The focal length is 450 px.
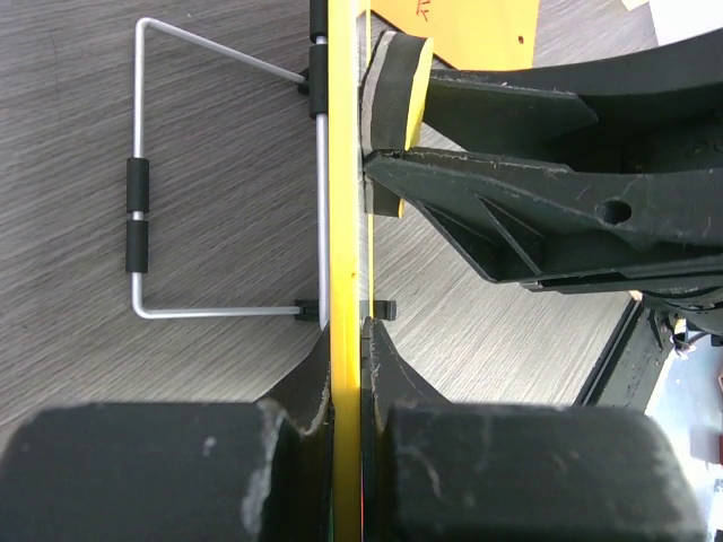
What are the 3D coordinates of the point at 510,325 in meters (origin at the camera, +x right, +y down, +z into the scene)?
(0.145, 0.051, 0.436)

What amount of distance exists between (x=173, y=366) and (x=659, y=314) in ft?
2.360

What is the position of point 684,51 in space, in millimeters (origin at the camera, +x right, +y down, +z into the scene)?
(102, -71, 139)

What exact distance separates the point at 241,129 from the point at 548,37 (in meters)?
0.436

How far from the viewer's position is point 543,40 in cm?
51.4

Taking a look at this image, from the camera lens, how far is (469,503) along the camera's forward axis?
3.5cm

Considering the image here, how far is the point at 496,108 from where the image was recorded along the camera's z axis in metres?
0.160

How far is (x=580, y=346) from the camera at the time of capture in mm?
530

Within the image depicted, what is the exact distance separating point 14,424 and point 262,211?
0.159 metres

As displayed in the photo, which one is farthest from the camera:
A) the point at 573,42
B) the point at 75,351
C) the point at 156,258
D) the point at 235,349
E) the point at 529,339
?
the point at 573,42

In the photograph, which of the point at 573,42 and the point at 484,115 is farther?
the point at 573,42

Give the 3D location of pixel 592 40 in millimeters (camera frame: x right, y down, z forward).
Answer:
(316, -321, 603)

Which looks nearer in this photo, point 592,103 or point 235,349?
point 592,103

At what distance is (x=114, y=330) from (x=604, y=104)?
0.231 meters

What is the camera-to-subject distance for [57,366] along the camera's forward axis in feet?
0.660

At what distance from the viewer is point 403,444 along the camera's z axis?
36 mm

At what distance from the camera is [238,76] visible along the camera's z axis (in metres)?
0.266

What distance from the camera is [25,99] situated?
19.8 centimetres

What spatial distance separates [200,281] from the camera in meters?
0.245

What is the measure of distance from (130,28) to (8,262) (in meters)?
0.132

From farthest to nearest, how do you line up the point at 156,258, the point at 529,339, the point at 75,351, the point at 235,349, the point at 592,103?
the point at 529,339 → the point at 235,349 → the point at 156,258 → the point at 75,351 → the point at 592,103

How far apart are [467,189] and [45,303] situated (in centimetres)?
19.1

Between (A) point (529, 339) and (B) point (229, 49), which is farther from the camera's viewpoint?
(A) point (529, 339)
